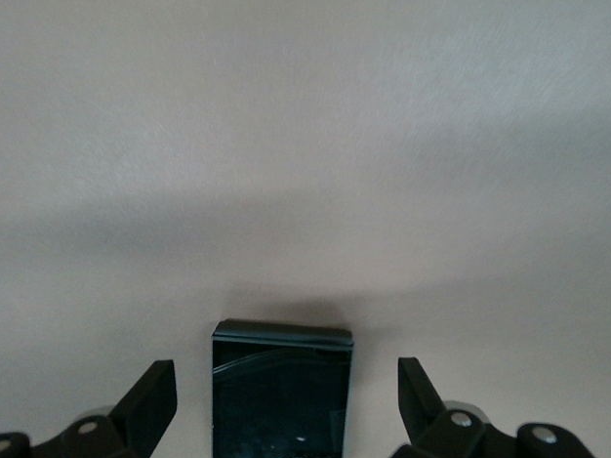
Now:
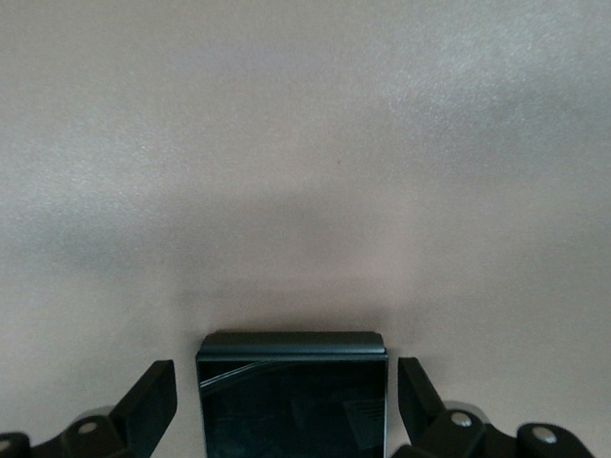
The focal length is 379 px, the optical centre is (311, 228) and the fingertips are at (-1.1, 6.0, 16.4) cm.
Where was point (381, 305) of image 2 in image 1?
[355, 299]
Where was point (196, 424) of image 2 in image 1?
[206, 410]
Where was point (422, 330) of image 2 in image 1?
[387, 321]
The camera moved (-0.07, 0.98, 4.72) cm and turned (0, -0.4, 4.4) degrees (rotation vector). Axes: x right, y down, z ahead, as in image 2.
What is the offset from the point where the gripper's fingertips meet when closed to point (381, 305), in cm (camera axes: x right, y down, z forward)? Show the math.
Match in image 1: (355, 299)
Lens distortion: small
Corrected for the turn = (355, 299) rotated by (0, 0.4, -4.4) degrees = (363, 295)
Parallax in x = 363 - 381 = -18 px
Pixels from centre = 363 - 311 = 52 px
Depth = (focal length · move right - pixels from centre · move ahead) / parallax = (379 · (-0.07) - 52 · 4.72) / (-18) = (-26.53 - 245.44) / (-18) = -271.97 / (-18) = 15.1 cm
Right of the camera = (x - centre x) · depth / focal length = (381 - 311) · 15.1 / 379 = 2.8 cm
Down from the camera = (y - centre y) · depth / focal length = (305 - 228) · 15.1 / 379 = 3.1 cm
From the fingertips = (right, down, depth) - fingertips = (2.8, 3.1, 15.1) - (-1.1, 6.0, 16.4) = (3.9, -2.9, -1.3) cm
Is that point where the fingertips would close? no
